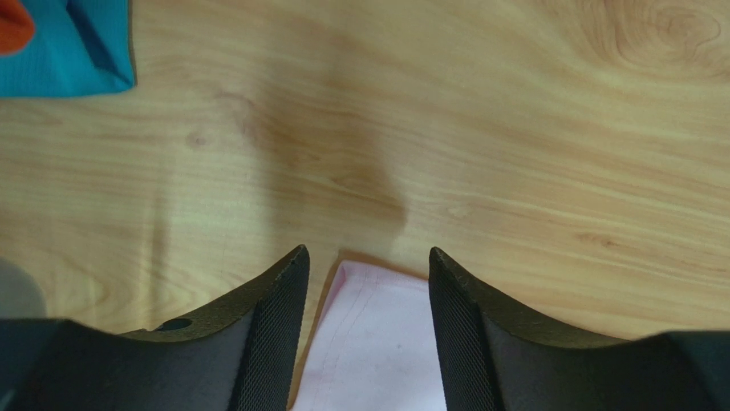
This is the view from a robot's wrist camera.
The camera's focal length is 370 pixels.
[request] Which of the two, the spot at 388,328 or the spot at 438,328, is further from the camera?
(A) the spot at 438,328
(B) the spot at 388,328
[reply] B
[request] Which of the two, the spot at 250,210 or the spot at 522,242, is further from the camera?
(A) the spot at 250,210
(B) the spot at 522,242
[reply] B
[request] Which of the two, the spot at 13,163 or the spot at 544,204, is further from the camera?
(A) the spot at 13,163
(B) the spot at 544,204
[reply] B
[request] Say the depth of the spot at 428,103.
(A) 6.1 in
(B) 3.6 in
[reply] A
[request] Please estimate how far the spot at 438,328 lies from the spot at 544,204.
(A) 3.7 in
(B) 8.0 in
[reply] A
[request] What distance is there between the spot at 428,103 and the spot at 388,328?
(A) 0.8 in
(B) 2.5 in
(C) 4.4 in
(D) 1.4 in
[reply] C
